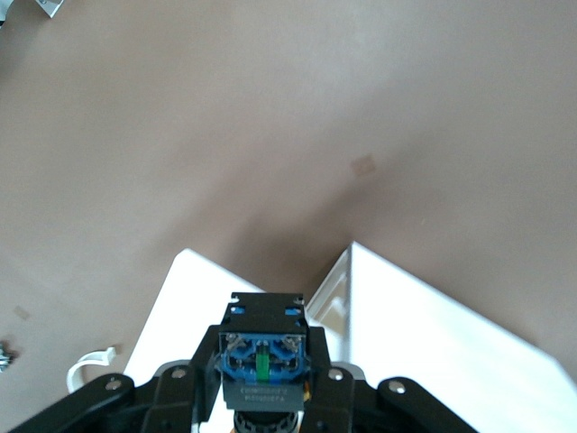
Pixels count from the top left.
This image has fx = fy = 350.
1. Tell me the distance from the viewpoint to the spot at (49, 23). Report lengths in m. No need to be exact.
0.47 m
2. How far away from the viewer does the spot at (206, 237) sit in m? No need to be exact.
0.54 m
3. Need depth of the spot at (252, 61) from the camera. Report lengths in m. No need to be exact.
0.45 m
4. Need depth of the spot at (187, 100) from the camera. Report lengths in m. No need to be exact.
0.48 m
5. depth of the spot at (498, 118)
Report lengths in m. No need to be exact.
0.42 m
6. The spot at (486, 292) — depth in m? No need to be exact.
0.50 m
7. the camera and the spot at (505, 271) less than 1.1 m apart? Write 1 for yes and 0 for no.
1
